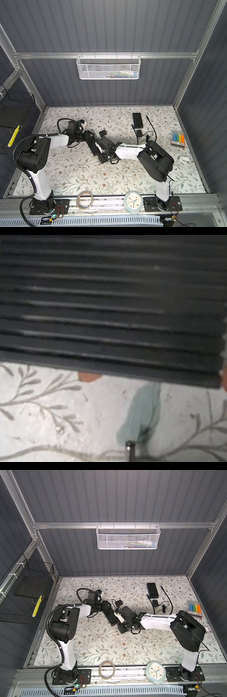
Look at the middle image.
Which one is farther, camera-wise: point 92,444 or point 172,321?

The farther one is point 92,444.

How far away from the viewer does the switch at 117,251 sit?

The depth is 71 mm.

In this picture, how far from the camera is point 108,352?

Around 72 mm.

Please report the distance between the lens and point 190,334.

It's roughly 67 mm from the lens.

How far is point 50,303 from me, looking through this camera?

I'd say 77 mm.

